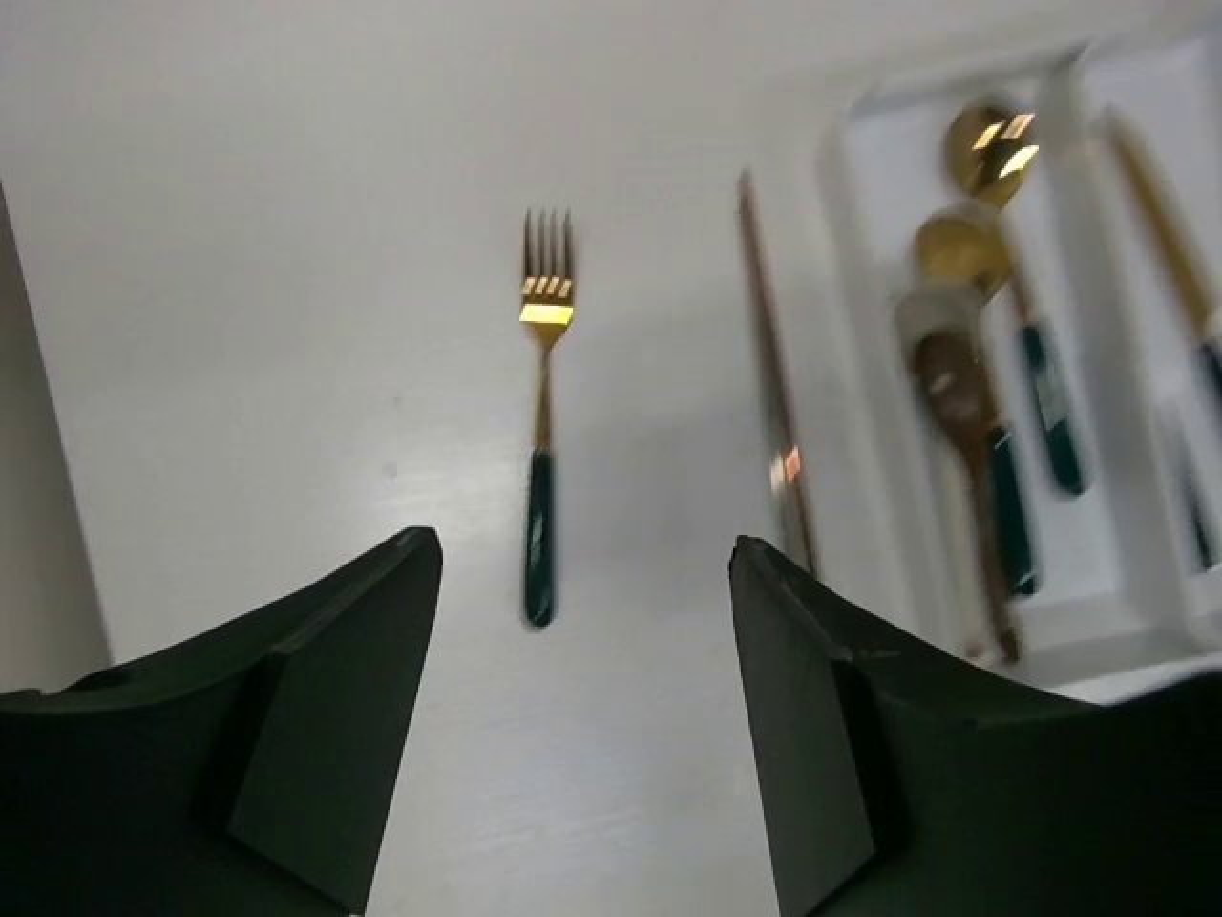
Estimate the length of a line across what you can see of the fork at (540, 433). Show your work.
True size ≈ 19.2 cm
Opposite edges: (532, 625), (551, 215)
Size in the image = √((551 - 532)² + (625 - 215)²) = 410 px
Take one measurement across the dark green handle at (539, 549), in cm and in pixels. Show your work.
True size ≈ 8.2 cm
Opposite edges: (539, 451), (539, 627)
Size in the image = 627 - 451 = 176 px
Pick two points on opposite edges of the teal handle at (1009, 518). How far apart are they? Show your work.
True size ≈ 7.9 cm
Opposite edges: (992, 429), (1024, 594)
Size in the image = √((1024 - 992)² + (594 - 429)²) = 168 px
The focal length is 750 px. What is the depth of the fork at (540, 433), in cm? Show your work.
Depth = focal length · true size / size in the image = 750 · 19.2 / 410 = 35.1 cm
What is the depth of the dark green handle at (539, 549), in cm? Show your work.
Depth = focal length · true size / size in the image = 750 · 8.2 / 176 = 34.9 cm
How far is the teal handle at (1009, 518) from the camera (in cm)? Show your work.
Depth = focal length · true size / size in the image = 750 · 7.9 / 168 = 35.3 cm
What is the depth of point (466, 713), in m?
0.36
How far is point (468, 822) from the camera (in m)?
0.36
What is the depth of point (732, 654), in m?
0.36
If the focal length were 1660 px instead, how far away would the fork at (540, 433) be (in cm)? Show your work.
Depth = focal length · true size / size in the image = 1660 · 19.2 / 410 = 77.7 cm
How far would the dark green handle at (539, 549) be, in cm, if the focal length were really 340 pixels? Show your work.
Depth = focal length · true size / size in the image = 340 · 8.2 / 176 = 15.8 cm
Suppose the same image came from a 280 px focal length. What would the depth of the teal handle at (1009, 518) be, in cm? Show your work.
Depth = focal length · true size / size in the image = 280 · 7.9 / 168 = 13.2 cm
